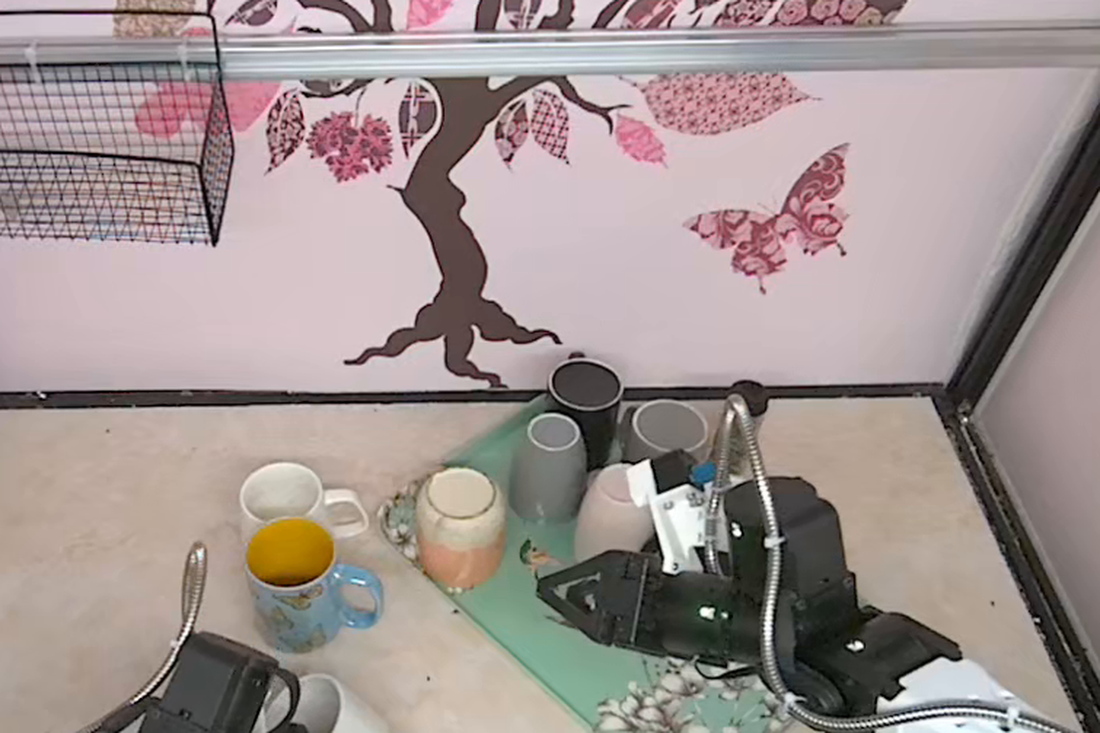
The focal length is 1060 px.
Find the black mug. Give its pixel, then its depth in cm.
(586, 386), 111.1 cm
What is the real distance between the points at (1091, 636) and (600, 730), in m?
0.544
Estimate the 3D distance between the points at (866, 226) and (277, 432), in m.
0.684
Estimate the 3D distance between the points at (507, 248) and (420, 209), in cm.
10.8
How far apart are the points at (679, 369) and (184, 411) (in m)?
0.597
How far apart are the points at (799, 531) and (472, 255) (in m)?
0.612
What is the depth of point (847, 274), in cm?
117.9
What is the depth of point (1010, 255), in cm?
115.5
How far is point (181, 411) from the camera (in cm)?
122.9
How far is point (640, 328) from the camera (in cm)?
122.9
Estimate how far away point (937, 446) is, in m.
1.198
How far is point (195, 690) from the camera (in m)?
0.657
